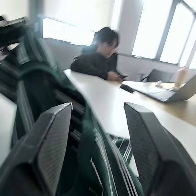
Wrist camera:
* **estimated depth of the point at (x=52, y=117):** 2.7 in
* **larger camera distance the point at (x=3, y=46) or the point at (x=155, y=127):** the point at (x=3, y=46)
* **lens-to-point at (x=144, y=141) distance:** 2.5 in
* **the point at (x=63, y=131) range from camera:** 3.2 in
* **lens-to-point at (x=177, y=180) distance:** 1.7 in
* **Euclidean distance the point at (x=63, y=115) to the point at (x=177, y=180):** 2.6 in
